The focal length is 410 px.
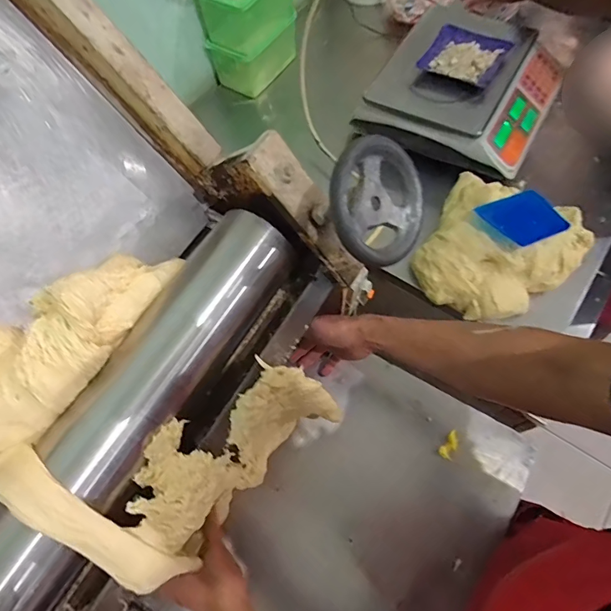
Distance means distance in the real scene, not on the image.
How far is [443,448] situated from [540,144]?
621 millimetres

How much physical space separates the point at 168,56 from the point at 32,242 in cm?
57.4

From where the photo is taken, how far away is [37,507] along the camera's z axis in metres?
0.361

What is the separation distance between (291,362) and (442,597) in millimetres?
413

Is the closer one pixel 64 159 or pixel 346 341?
pixel 64 159

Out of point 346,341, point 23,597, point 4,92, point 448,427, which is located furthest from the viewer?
point 448,427

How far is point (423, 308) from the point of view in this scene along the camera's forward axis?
2.691ft

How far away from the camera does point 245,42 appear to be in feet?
2.806

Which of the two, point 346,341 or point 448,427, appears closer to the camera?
point 346,341

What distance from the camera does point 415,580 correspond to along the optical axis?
62.2cm

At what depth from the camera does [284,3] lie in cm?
87.5

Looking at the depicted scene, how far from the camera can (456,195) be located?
0.723 metres

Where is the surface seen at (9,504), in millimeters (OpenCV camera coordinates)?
(-268, 180, 364)

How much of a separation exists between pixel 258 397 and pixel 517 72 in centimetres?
79.5

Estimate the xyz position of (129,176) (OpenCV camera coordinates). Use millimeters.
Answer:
(-221, -162, 512)

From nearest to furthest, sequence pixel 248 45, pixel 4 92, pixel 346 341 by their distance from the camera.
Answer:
pixel 4 92
pixel 346 341
pixel 248 45

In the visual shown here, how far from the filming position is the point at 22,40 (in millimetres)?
444

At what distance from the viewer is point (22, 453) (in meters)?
0.387

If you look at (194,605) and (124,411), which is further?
(194,605)

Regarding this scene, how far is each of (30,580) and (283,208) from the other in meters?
0.427

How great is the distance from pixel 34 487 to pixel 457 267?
62.3 centimetres

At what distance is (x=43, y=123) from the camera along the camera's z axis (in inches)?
18.12

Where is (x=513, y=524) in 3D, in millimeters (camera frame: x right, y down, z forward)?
(324, 342, 659)
